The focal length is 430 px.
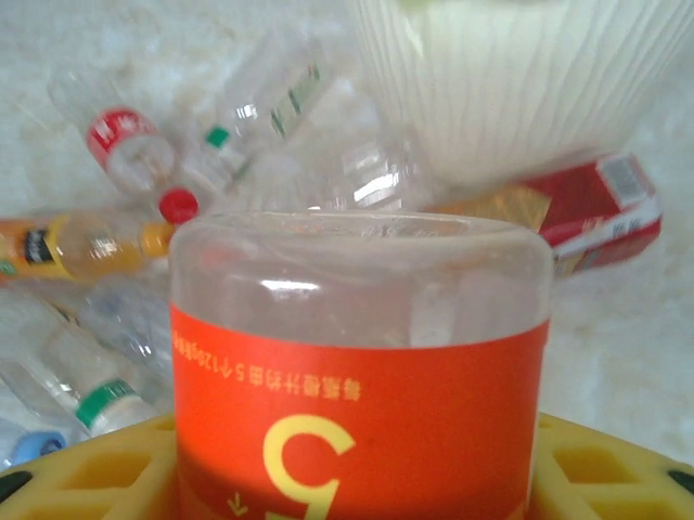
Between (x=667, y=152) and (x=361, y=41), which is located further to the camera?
(x=667, y=152)

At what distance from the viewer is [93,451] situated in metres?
0.070

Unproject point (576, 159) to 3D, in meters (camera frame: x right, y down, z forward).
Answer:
(0.152, -0.069, 0.280)

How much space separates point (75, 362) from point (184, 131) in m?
0.244

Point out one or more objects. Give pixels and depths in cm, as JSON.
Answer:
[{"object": "orange-labelled bottle", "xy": [358, 416], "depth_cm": 4.9}]

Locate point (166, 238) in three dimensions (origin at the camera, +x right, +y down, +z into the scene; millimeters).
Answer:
(-147, -21, 347)

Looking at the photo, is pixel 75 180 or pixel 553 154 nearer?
pixel 553 154

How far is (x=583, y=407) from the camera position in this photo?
0.270 metres

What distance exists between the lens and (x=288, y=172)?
0.392 metres

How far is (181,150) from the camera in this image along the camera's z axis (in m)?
0.431

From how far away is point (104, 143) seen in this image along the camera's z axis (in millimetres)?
370

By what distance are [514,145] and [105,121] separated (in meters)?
0.346

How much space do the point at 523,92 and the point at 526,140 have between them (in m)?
0.047

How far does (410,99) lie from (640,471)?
255 millimetres

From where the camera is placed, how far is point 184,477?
6.3 centimetres

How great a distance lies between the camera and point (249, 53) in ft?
1.532

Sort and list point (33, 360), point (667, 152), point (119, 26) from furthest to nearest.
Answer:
point (119, 26) → point (33, 360) → point (667, 152)

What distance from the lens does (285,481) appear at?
0.050 m
